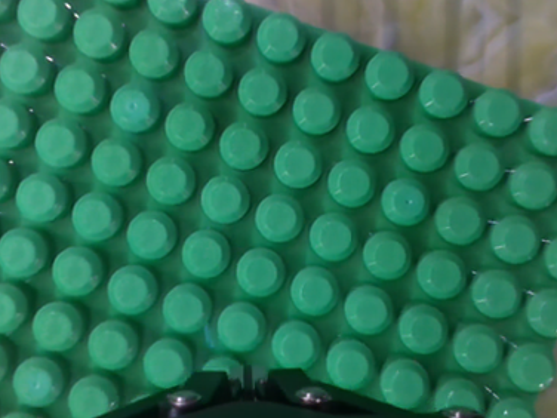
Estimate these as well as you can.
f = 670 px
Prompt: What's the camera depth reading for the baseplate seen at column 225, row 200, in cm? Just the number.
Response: 37

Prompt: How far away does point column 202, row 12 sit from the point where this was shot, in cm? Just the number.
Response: 37

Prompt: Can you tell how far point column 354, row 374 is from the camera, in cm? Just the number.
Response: 37

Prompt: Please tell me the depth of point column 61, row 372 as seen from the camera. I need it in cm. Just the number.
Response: 36

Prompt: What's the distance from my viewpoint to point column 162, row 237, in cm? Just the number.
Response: 36

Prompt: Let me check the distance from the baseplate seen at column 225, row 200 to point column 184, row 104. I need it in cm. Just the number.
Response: 6

